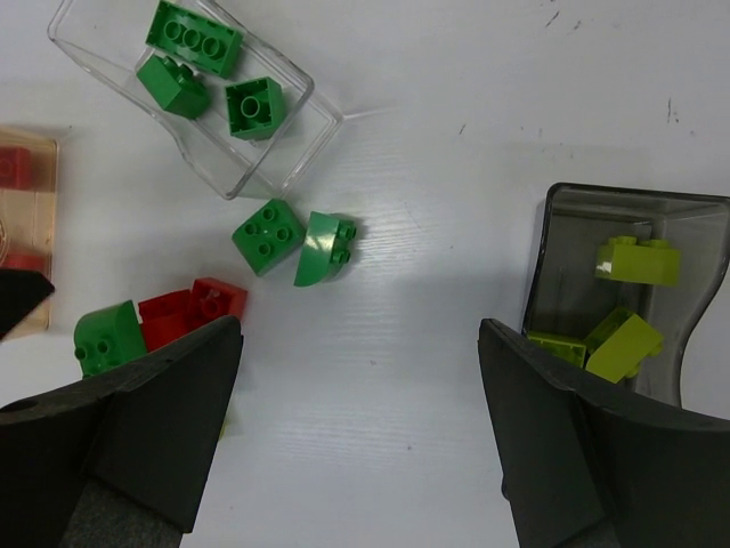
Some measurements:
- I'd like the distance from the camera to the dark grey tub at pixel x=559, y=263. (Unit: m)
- about 0.270 m
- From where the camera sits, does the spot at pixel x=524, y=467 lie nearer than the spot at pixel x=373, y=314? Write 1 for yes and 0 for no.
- 1
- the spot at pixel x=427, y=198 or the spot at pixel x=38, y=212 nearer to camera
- the spot at pixel x=427, y=198
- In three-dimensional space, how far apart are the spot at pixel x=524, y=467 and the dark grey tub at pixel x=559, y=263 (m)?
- about 0.190 m
